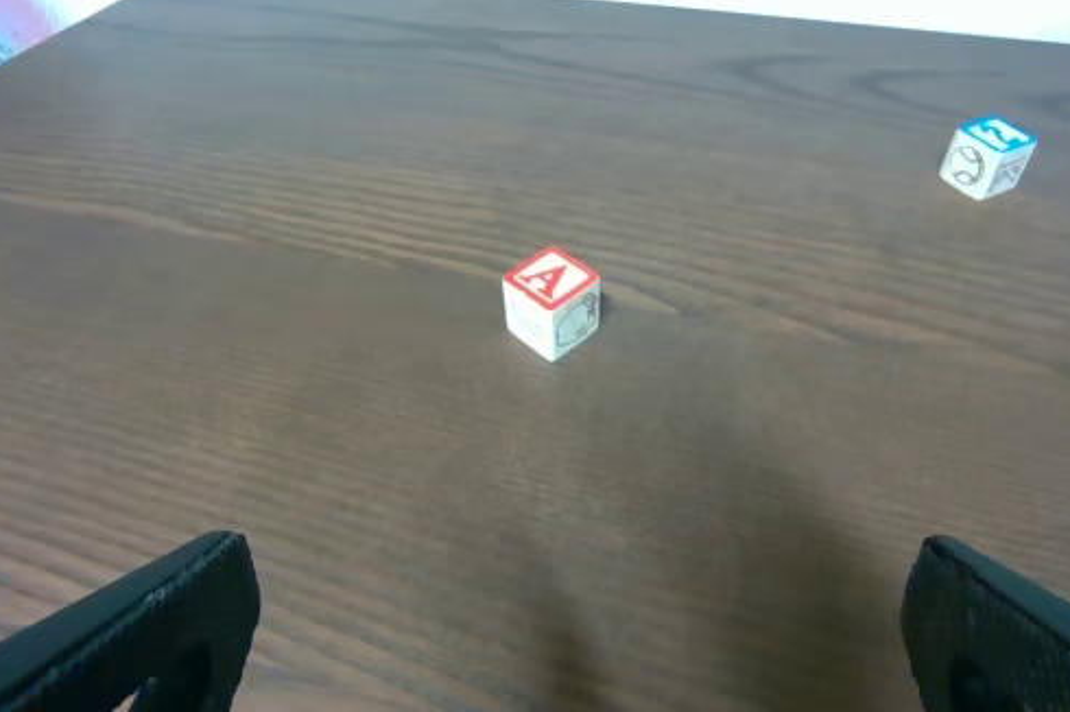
grip width for the block @ [553, 282] = 45 mm
the block @ [553, 282] distance from viewpoint = 288 mm
